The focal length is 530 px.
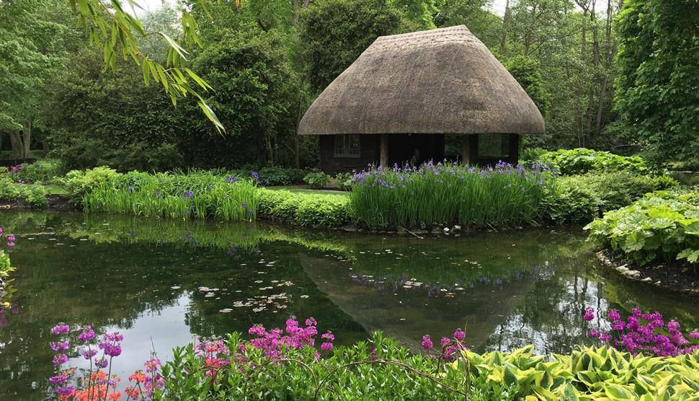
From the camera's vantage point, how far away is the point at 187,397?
2314 millimetres

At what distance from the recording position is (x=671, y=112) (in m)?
11.6

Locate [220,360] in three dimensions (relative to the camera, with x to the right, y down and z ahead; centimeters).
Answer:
(-68, 83, 279)

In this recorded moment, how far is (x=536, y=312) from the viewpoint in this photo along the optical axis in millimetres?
5488

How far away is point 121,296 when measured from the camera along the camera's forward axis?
6.18 metres

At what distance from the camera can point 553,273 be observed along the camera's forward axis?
7215mm

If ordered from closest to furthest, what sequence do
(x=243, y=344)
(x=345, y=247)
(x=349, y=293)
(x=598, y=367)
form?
(x=598, y=367) < (x=243, y=344) < (x=349, y=293) < (x=345, y=247)

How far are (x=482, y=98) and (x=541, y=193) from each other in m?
3.93

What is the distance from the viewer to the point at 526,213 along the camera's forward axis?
11.0 metres

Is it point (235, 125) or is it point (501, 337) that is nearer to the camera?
point (501, 337)

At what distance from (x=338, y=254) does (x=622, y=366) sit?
5.87 meters

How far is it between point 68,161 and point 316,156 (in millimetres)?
9626

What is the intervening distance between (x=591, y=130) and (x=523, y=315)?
2310cm

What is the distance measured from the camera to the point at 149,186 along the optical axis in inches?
527

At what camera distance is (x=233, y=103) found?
17.4 meters

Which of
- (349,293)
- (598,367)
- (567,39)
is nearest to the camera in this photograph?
(598,367)

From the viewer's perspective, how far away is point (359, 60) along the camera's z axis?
17.0 metres

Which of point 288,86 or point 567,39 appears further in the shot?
point 567,39

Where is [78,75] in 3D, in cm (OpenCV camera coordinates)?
(-925, -428, 1828)

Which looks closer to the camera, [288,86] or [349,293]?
[349,293]

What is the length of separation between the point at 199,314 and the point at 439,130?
991 centimetres

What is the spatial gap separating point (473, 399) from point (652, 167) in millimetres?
12855

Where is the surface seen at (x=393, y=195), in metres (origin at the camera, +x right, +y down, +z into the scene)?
(0.85, -0.09, 10.24)
